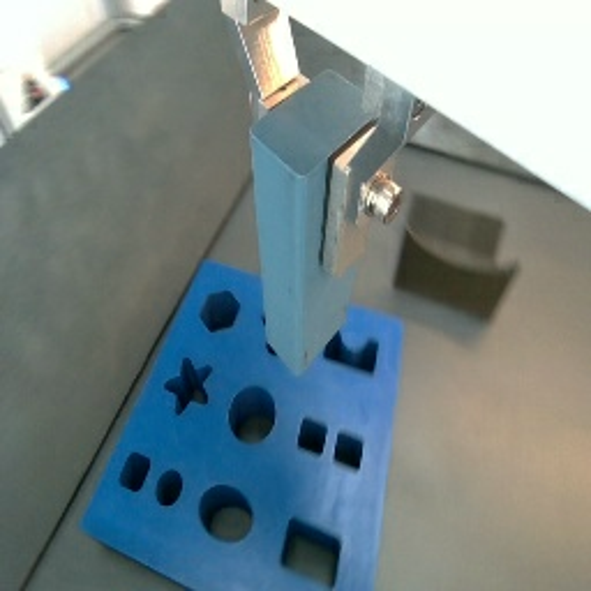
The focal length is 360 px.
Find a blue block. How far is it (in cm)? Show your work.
Pixel: (232, 472)
Endpoints: (137, 406), (384, 481)
Size in the image = √((384 - 137)² + (481 - 406)²) = 258 px
Actual size ≈ 22.5 cm
Distance = focal length · actual size / size in the image = 360 · 22.5 / 258 = 31.4 cm
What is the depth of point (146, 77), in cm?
45.9
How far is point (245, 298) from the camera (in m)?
0.391
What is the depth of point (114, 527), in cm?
28.4
